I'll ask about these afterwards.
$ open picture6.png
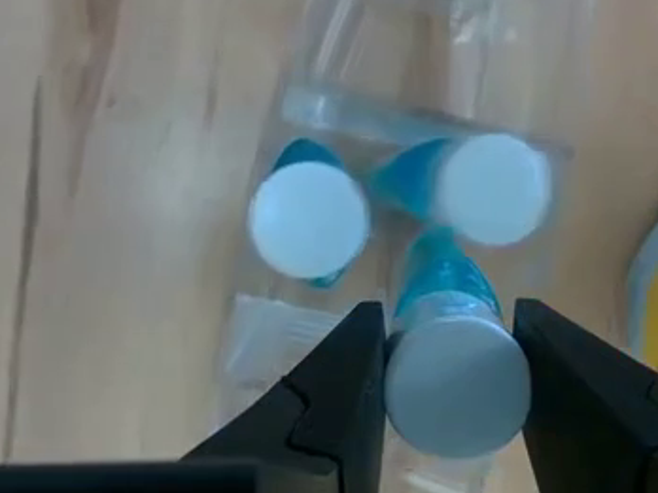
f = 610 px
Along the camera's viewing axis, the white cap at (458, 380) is 8.7 cm out.
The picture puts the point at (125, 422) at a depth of 22.6 cm.
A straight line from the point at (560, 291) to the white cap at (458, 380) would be 15.1 cm long.
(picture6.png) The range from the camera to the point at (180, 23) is 21.0 cm.
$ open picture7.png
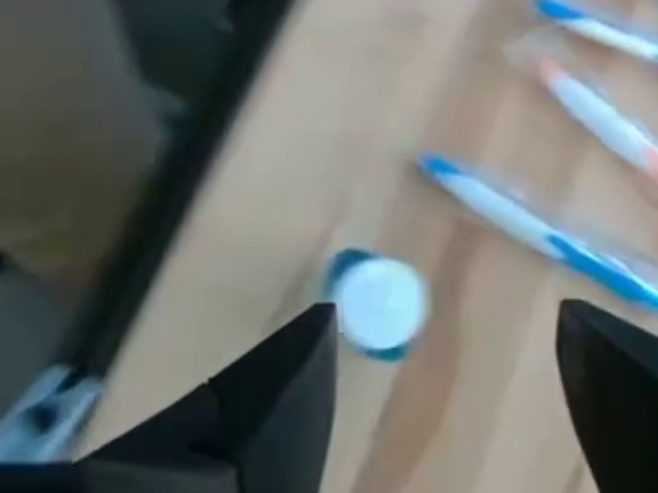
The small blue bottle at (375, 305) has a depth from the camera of 15.1 cm.
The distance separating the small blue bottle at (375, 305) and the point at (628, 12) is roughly 21.3 cm.
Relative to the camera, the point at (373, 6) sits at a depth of 26.0 cm.
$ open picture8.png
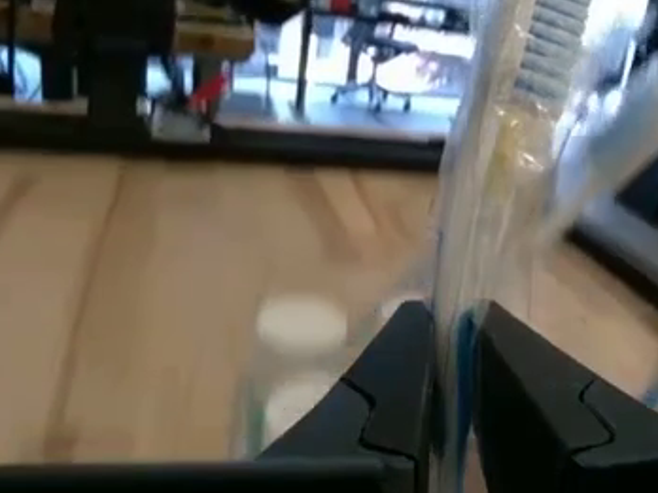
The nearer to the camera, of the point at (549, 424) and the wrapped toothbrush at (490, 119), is the point at (549, 424).
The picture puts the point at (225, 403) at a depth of 27.1 cm.
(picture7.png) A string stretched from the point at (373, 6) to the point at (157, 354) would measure 16.5 cm.
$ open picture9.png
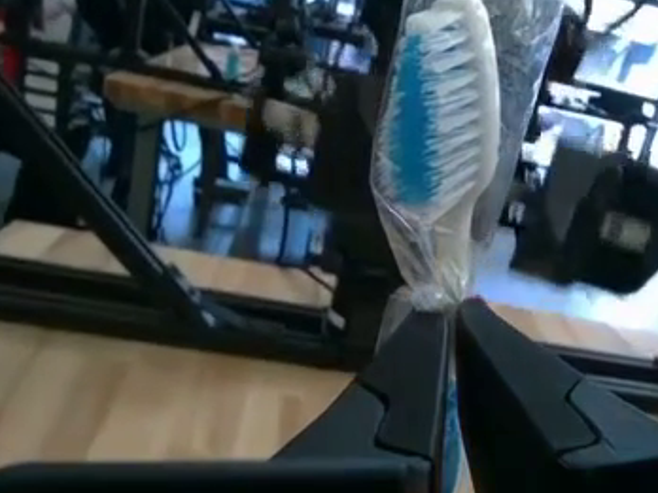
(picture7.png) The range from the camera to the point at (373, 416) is 23.5 cm.
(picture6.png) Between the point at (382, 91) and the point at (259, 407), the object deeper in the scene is the point at (382, 91).
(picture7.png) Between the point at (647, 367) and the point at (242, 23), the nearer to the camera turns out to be the point at (647, 367).
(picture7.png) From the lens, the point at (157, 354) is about 23.4 cm away.
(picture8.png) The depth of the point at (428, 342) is 8.7 cm.
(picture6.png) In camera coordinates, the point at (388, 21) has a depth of 21.1 cm.
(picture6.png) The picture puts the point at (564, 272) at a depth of 22.1 cm.
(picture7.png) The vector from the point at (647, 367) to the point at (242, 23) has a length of 22.2 cm.
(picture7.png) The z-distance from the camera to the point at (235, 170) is 24.6 cm.
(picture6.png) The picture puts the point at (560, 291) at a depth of 22.2 cm.
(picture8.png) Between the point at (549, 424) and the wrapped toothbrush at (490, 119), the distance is 5.7 cm.
